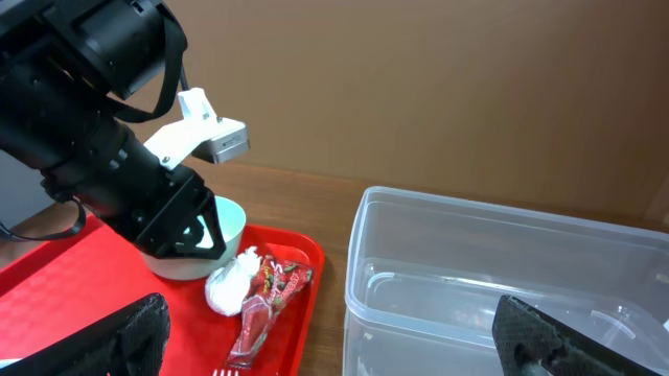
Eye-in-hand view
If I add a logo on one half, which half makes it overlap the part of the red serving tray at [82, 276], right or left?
left

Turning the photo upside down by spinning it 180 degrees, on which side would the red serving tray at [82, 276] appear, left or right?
right

